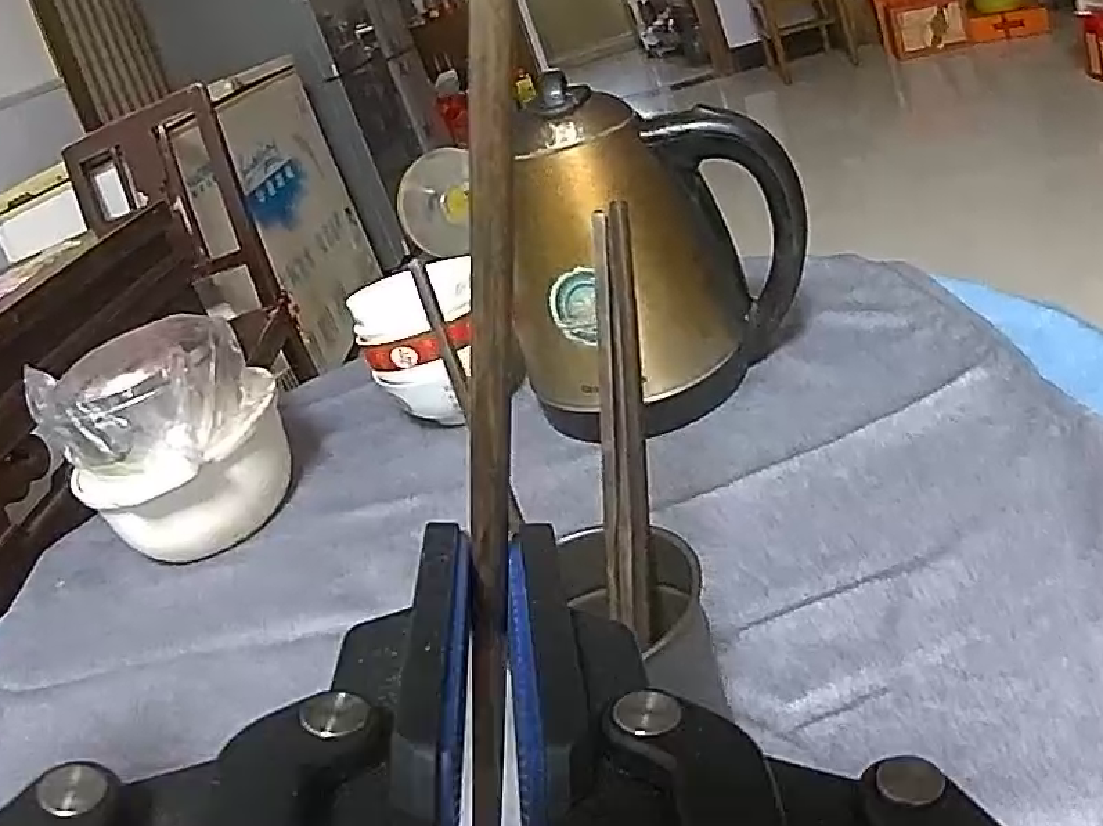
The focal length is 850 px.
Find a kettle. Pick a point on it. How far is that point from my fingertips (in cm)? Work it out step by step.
Where the fingertips would meet: pixel (484, 556), depth ~ 12.9 cm
Kettle: pixel (583, 150), depth ~ 51.2 cm
Ahead = object depth - fingertip depth = 51.2 - 12.9 = 38.3 cm
Right of the fingertips ~ 6.4 cm
Down from the fingertips ~ -14.2 cm
Total distance = sqrt(ahead**2 + right**2 + down**2) = sqrt(38.3**2 + 6.4**2 + (-14.2)**2) = 41.3 cm
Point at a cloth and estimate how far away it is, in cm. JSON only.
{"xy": [944, 567], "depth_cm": 35.2}
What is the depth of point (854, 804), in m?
0.066
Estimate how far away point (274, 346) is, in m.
1.632
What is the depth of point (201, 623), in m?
0.528
